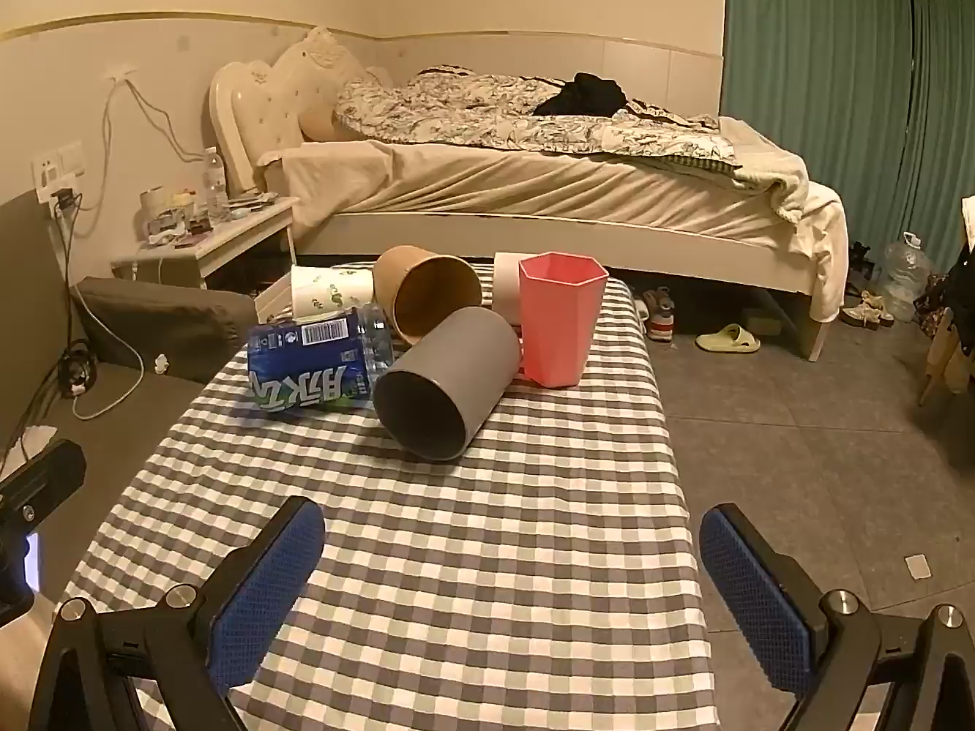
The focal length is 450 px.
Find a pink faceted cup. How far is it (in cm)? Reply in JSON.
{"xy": [561, 320], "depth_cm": 32.6}
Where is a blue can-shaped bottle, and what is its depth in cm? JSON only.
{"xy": [318, 372], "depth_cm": 30.0}
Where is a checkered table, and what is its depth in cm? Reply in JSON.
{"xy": [479, 612], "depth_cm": 20.5}
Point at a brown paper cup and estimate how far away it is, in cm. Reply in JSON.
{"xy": [427, 298], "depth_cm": 44.7}
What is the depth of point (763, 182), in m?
1.072
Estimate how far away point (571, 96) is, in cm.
158.6
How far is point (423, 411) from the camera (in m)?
0.289
